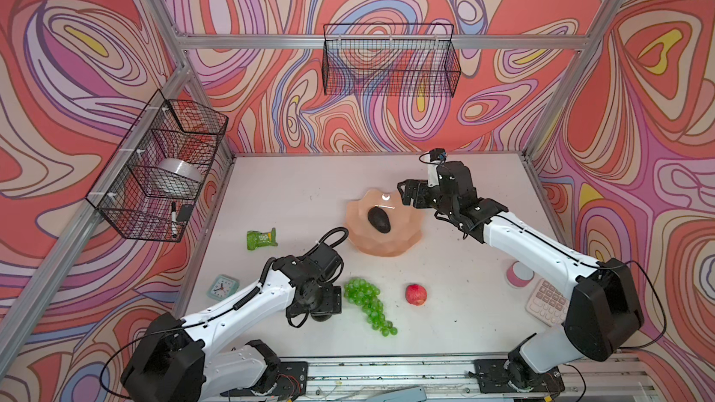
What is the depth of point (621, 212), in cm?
82.3
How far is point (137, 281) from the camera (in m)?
0.77
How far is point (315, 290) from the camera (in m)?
0.63
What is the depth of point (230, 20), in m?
0.89
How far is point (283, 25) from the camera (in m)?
0.91
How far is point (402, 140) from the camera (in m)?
1.25
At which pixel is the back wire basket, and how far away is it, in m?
(409, 60), 1.000 m
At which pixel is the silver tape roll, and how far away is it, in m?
(170, 177), 0.708 m
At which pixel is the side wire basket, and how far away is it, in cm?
(153, 183), 72.6 cm
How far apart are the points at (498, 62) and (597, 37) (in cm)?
26.2
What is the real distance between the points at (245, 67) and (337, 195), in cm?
51.0
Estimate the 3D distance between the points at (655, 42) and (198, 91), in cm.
125.2
